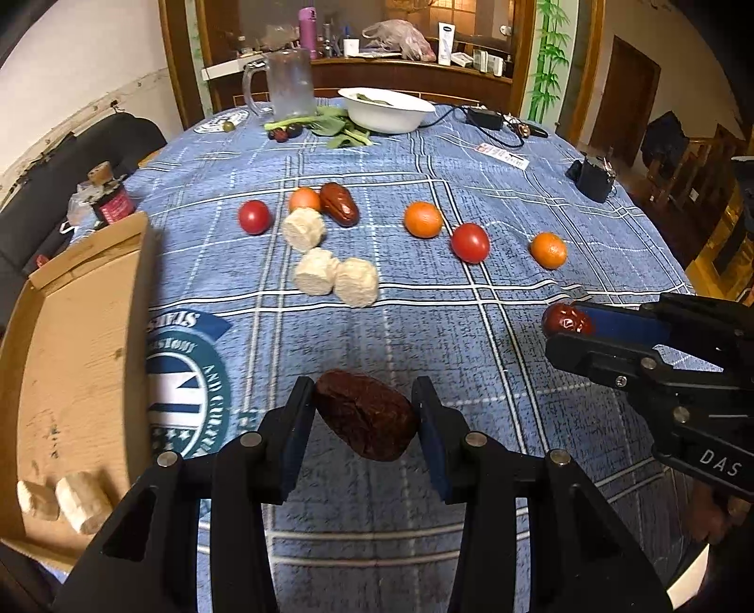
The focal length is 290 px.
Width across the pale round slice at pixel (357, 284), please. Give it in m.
0.027 m

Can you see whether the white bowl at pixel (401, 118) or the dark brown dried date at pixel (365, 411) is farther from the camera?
The white bowl

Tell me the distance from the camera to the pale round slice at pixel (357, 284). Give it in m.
0.179 m

